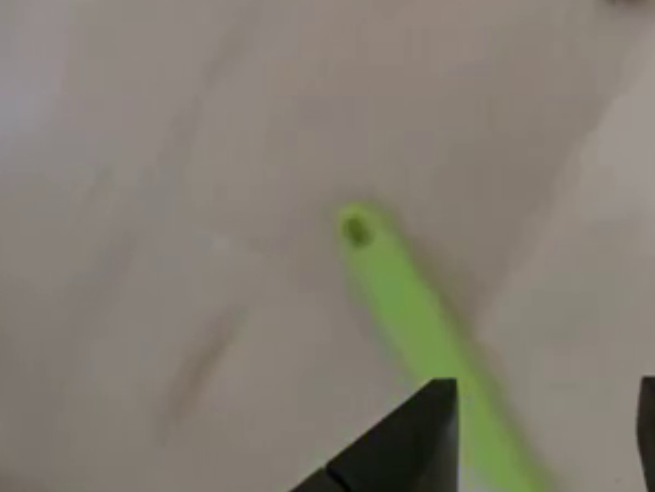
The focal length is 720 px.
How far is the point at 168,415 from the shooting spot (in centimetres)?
23.1

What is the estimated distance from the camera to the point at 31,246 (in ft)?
0.788

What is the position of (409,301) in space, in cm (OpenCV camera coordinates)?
(2.2, 1.5, 19.3)

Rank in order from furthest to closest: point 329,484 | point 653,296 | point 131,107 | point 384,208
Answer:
point 131,107 > point 384,208 > point 653,296 > point 329,484

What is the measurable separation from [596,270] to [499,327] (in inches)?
1.24

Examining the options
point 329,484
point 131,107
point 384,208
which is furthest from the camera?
point 131,107

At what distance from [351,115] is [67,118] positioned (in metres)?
0.087

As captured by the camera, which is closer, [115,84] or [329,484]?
[329,484]

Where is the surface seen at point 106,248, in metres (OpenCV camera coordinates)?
(-0.064, 0.001, 0.232)

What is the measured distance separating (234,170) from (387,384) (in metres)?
0.076

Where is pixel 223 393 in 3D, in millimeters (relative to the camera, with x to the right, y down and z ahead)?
(-30, 45, 224)

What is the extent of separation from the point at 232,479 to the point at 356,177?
100 mm

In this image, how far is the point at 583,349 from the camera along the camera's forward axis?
7.45 inches

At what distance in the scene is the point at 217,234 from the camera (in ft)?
0.725

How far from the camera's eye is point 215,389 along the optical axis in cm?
22.5

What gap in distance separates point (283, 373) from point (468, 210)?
74 millimetres

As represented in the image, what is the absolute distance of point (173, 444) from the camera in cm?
23.1

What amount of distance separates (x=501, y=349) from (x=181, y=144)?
11.0 cm

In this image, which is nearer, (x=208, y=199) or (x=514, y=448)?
(x=514, y=448)

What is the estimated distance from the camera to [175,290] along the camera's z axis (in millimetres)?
227

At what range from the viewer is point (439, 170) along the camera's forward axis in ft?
0.652

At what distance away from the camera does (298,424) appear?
0.714ft

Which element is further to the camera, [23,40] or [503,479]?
[23,40]
